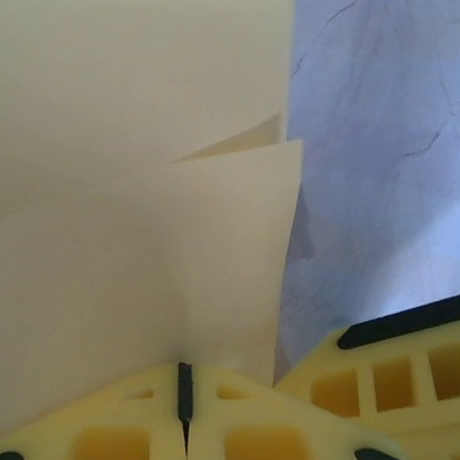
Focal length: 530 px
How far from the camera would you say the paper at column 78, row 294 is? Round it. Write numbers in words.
three inches

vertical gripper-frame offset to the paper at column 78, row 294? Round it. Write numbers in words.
up one inch

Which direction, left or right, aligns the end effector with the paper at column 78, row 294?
left

